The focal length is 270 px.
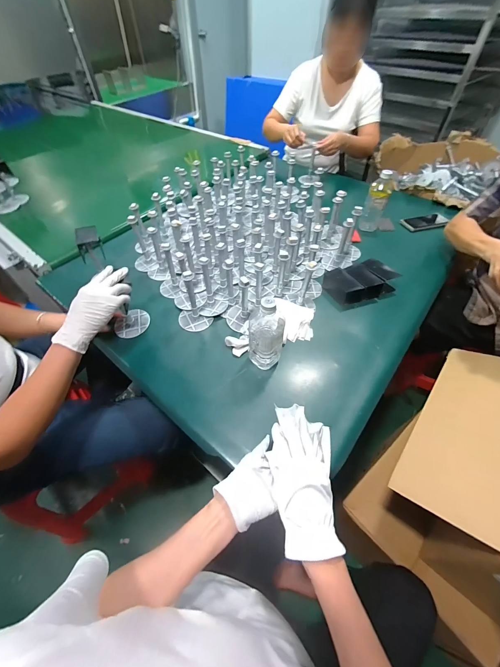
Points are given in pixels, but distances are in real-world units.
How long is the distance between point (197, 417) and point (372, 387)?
38.8 centimetres

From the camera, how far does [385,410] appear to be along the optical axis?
1203mm

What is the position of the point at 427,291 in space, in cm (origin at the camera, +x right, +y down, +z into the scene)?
(51.9, -12.5, 81.4)

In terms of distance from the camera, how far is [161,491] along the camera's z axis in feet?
3.779

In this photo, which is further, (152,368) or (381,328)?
(381,328)

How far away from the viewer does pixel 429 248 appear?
0.953m

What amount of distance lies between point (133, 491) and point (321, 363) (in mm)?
989

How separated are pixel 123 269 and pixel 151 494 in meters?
0.979

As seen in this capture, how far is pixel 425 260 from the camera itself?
93.1 cm

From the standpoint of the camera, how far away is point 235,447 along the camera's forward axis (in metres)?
0.548

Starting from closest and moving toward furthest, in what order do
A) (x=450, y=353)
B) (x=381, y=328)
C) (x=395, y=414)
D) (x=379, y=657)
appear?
1. (x=379, y=657)
2. (x=381, y=328)
3. (x=450, y=353)
4. (x=395, y=414)

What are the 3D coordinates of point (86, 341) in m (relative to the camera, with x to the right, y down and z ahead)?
(-0.334, 0.017, 0.542)

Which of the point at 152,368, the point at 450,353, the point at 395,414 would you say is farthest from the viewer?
the point at 395,414

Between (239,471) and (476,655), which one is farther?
(476,655)

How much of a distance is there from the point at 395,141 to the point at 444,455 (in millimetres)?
1667

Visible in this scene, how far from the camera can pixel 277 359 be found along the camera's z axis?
64.7 cm

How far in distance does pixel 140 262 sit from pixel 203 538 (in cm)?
78.2

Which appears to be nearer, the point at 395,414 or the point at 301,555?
the point at 301,555

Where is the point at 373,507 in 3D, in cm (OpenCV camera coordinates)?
(35.4, 50.2, 82.0)

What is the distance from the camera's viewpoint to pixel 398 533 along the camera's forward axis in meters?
0.785

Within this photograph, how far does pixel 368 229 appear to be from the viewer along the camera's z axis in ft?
3.310

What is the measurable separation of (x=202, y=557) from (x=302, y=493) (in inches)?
6.49

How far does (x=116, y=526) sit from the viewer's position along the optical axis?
3.563ft
